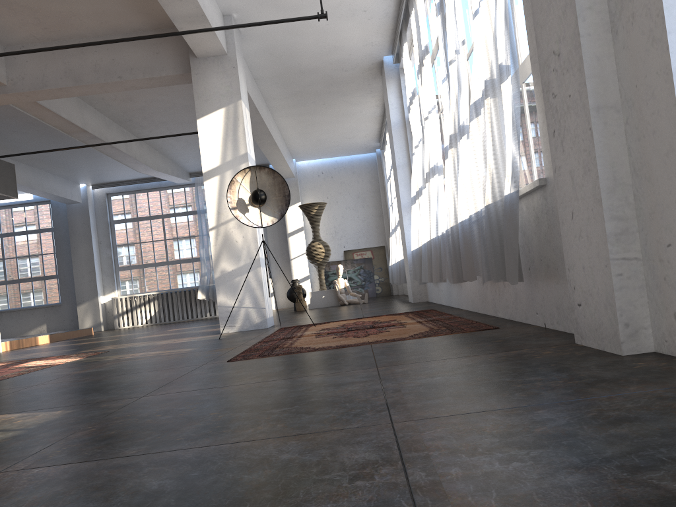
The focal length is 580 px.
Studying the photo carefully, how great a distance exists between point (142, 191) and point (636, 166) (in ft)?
51.7

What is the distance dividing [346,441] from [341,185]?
15.0 meters

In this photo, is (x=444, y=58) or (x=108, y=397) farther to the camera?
(x=444, y=58)

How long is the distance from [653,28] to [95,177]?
603 inches

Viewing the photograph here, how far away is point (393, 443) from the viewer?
1.44 meters

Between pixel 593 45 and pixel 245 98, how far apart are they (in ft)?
19.8

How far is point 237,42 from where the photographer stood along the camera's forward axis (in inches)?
300

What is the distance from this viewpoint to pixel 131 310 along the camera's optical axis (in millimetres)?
15785

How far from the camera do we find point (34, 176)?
44.0 ft

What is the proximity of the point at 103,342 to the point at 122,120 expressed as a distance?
442 centimetres

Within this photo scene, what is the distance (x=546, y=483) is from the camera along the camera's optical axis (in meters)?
1.05

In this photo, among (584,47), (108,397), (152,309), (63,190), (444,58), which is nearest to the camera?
(584,47)

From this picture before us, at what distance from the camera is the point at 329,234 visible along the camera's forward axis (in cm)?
1622

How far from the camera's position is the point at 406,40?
26.4 ft

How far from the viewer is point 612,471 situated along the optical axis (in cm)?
108

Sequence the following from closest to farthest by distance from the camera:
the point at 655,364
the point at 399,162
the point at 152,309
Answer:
the point at 655,364, the point at 399,162, the point at 152,309

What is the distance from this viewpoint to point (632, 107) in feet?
7.28

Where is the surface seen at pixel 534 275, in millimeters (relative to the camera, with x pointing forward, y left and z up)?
(3665, -1075, -58)

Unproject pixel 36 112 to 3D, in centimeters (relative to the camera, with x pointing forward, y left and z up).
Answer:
(862, 481, 227)

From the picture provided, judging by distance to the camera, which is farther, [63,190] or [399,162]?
[63,190]

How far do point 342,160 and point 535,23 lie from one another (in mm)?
13701

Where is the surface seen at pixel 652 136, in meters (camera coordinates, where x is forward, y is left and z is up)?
(2.10, -1.04, 0.47)

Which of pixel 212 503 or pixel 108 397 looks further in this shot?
pixel 108 397
